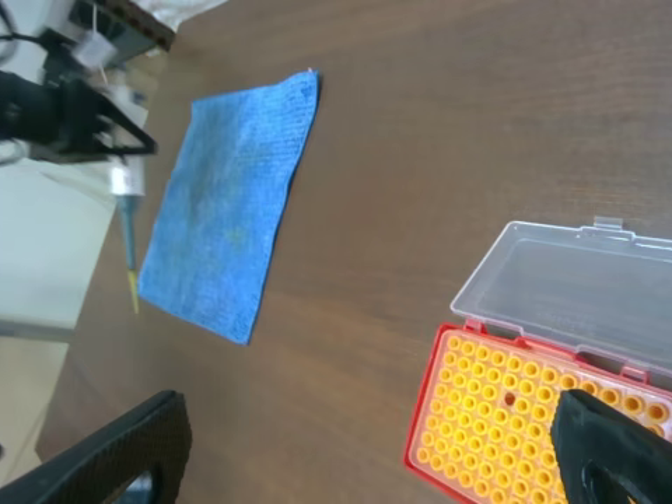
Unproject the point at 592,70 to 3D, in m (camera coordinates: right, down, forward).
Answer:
(0.174, -0.123, 0.297)

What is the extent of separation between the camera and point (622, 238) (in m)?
0.25

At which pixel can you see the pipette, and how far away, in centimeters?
(125, 189), 53.1 centimeters

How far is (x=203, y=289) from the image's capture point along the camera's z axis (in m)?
0.57

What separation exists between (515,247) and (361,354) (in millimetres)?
151

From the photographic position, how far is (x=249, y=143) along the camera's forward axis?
1.899 ft

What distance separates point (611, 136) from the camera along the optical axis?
10.95 inches

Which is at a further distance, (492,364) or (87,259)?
(87,259)

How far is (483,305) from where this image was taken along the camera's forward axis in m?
0.31

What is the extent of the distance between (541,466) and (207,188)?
1.737 ft

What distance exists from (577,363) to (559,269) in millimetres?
85

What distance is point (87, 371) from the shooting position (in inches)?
29.58

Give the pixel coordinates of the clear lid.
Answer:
(597, 293)

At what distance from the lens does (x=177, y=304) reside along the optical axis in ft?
1.98

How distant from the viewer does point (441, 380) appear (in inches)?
9.99

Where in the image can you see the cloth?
(227, 203)

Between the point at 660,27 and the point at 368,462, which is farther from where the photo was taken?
the point at 368,462

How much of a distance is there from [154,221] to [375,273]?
1.515 ft

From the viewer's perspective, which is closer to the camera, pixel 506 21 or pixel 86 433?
pixel 506 21

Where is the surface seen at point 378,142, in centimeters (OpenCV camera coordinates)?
(4.0, -10.2, 42.4)
